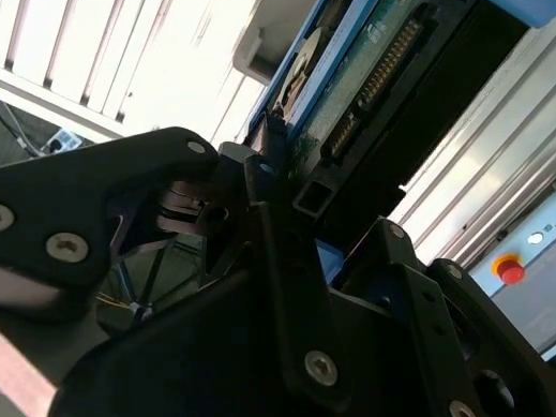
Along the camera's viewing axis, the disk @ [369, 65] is 11 cm out.
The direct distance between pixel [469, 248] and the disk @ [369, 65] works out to 52 cm.
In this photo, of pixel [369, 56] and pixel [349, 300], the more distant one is pixel [369, 56].
